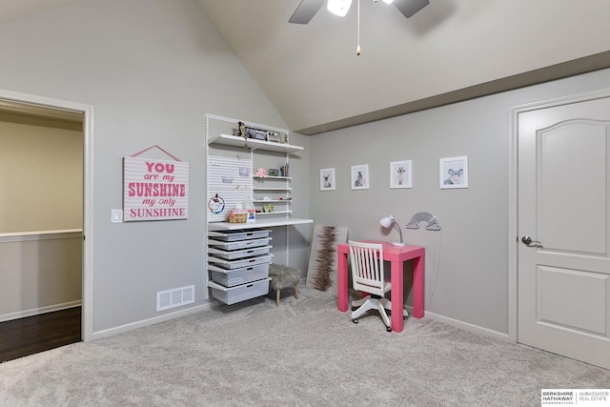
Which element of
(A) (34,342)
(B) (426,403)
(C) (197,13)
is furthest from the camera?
(C) (197,13)

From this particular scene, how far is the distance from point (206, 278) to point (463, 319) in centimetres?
273

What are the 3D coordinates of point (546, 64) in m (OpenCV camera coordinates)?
(1.78, -1.03, 2.23)

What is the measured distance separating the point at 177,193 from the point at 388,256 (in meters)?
2.24

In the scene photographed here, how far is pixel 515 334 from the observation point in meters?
2.64

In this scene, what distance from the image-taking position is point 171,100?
3146 millimetres

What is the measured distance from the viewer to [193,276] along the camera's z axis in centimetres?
333

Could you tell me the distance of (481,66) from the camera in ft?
8.09

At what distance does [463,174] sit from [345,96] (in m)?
1.51

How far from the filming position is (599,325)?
2.26m

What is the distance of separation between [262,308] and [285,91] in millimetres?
2638

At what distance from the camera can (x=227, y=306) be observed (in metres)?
3.51

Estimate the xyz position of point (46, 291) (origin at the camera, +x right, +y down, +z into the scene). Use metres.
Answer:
(-2.98, 1.01, 3.47)

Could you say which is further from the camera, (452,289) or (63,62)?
(452,289)

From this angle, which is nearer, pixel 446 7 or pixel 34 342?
pixel 446 7

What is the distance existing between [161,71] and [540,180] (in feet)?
12.0

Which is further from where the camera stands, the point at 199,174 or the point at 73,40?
the point at 199,174

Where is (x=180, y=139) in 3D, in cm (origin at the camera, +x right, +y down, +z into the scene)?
(-132, -68, 321)

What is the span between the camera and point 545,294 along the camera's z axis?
251 cm

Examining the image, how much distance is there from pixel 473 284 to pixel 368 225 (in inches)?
52.0

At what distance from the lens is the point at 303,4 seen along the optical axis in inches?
75.8

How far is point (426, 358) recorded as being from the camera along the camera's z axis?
7.79ft

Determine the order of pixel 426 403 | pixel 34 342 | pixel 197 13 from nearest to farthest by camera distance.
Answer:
1. pixel 426 403
2. pixel 34 342
3. pixel 197 13
